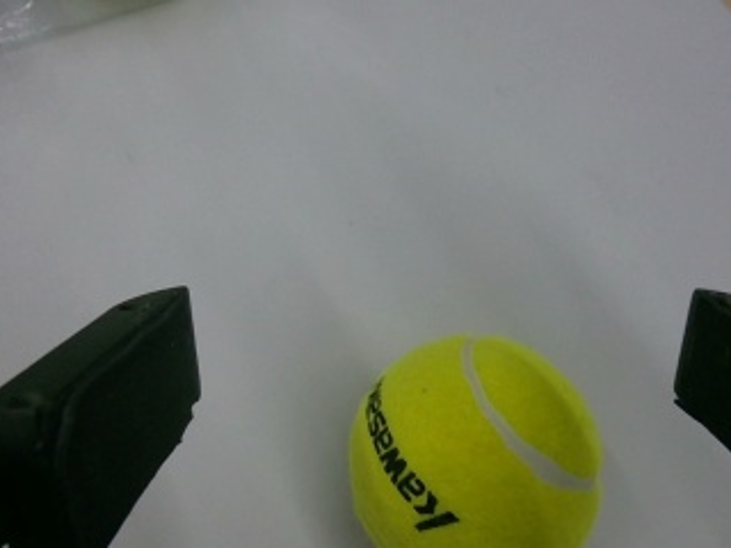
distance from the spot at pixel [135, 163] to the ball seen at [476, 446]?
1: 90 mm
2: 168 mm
2: 168 mm
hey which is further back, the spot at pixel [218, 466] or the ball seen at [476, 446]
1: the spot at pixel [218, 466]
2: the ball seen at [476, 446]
1: the spot at pixel [218, 466]
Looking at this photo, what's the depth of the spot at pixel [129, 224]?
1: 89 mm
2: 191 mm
2: 191 mm
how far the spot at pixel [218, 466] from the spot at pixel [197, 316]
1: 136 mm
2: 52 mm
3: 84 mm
2: 52 mm
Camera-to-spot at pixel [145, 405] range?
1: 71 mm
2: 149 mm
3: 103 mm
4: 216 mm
1: 71 mm
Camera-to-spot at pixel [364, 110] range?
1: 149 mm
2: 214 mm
2: 214 mm
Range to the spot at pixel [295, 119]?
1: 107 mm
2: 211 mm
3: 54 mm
2: 211 mm
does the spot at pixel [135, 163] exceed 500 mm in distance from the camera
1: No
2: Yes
1: No
